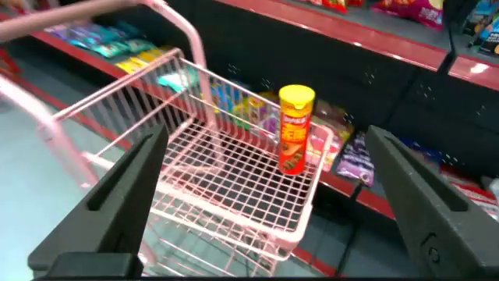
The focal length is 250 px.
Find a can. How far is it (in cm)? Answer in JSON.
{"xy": [296, 128], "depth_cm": 52.8}
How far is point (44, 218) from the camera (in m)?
1.103
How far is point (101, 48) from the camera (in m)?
1.110
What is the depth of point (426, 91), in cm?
78.8
